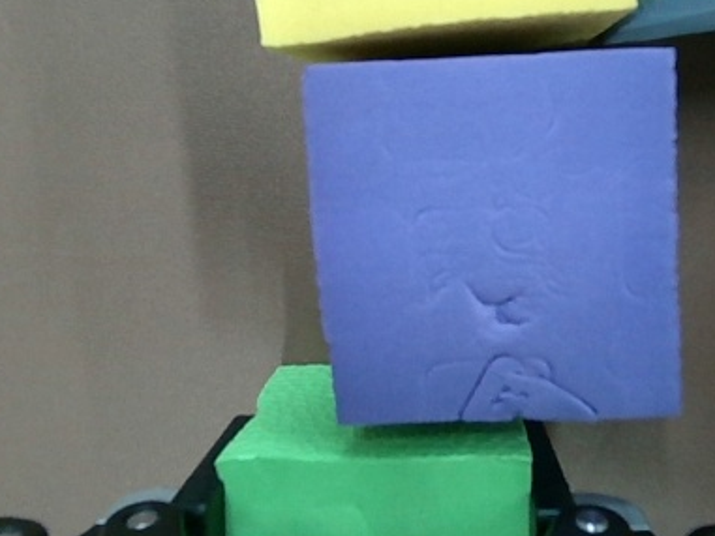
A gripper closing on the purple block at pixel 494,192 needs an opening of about 0.058 meters.
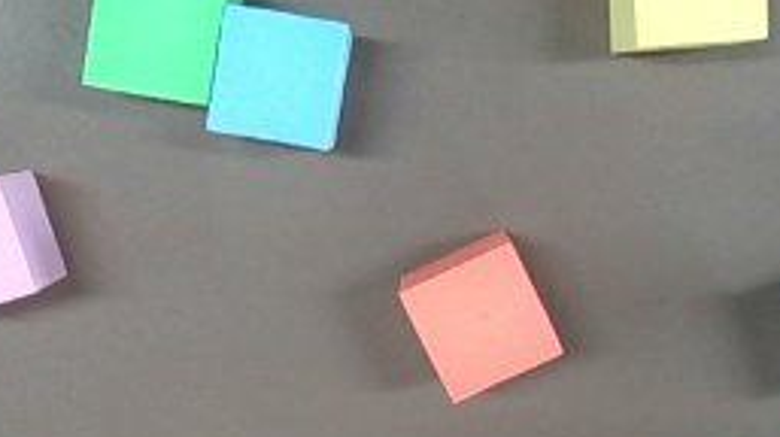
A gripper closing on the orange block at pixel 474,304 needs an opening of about 0.060 meters.
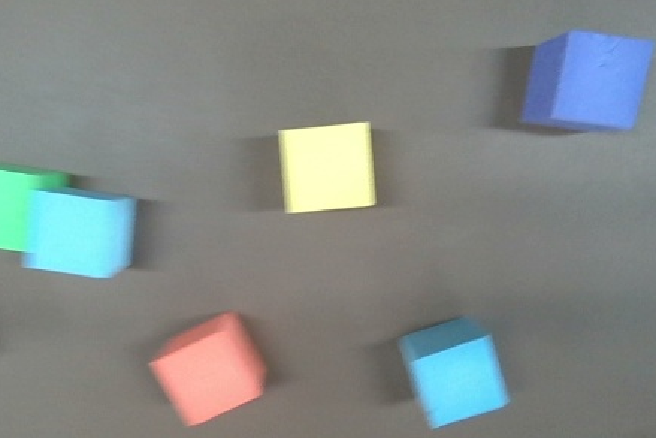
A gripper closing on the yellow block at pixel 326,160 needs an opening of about 0.065 meters.
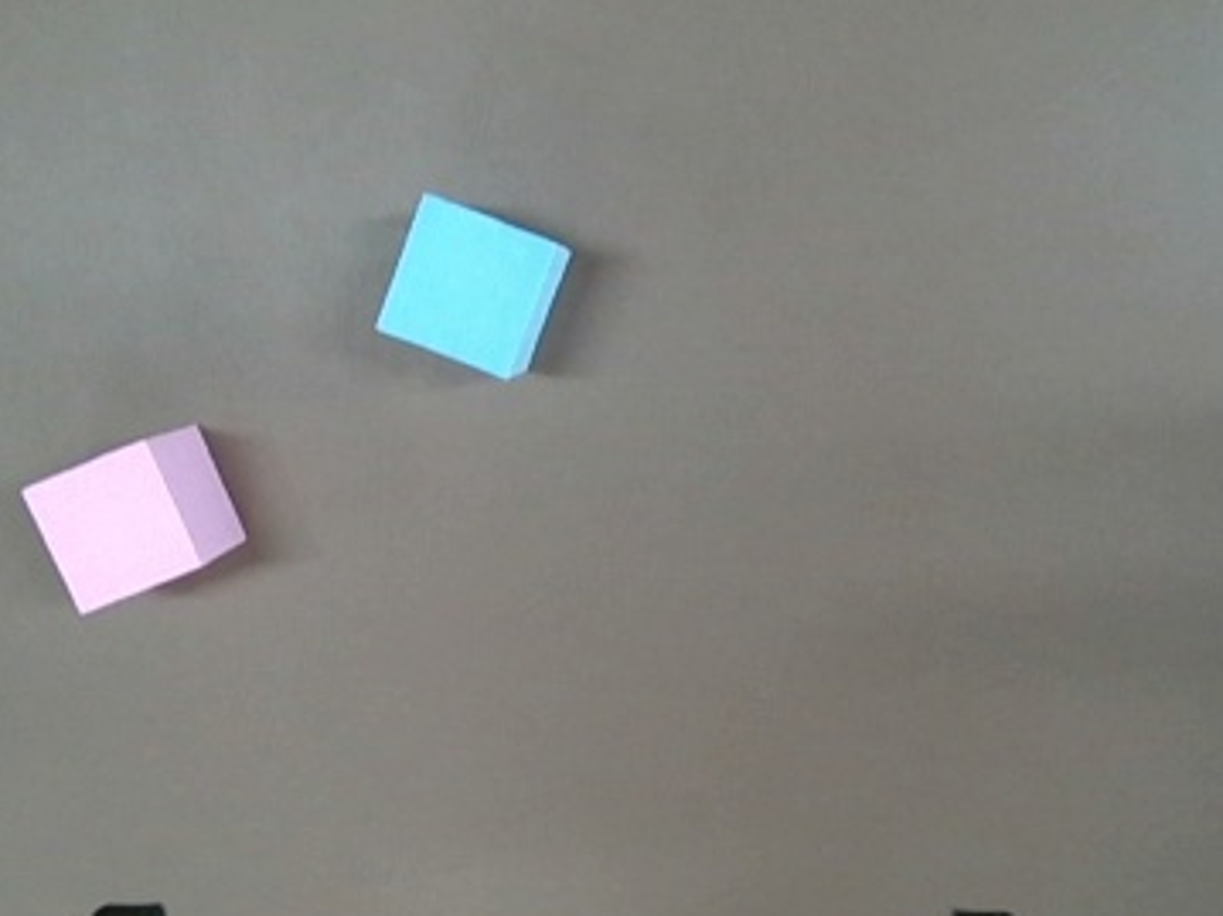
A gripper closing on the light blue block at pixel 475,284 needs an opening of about 0.064 meters.
